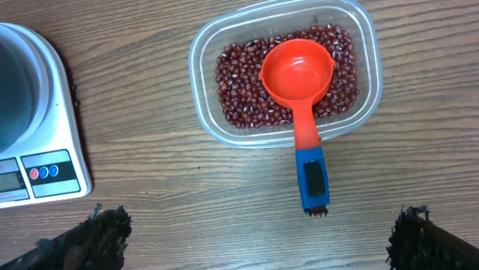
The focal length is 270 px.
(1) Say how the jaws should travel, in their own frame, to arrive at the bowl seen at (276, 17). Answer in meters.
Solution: right 0.01 metres, up 0.06 metres, forward 0.18 metres
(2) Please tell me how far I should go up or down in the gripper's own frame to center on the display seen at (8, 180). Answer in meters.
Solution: down 0.13 metres
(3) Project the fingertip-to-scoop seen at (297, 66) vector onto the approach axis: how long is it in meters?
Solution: 0.19 metres
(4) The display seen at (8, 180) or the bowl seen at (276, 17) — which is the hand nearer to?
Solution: the bowl
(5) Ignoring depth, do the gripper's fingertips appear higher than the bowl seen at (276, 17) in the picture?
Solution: no
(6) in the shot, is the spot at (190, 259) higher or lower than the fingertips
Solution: lower
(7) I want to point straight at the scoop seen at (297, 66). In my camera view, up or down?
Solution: up
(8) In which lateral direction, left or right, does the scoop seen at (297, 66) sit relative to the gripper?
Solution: right
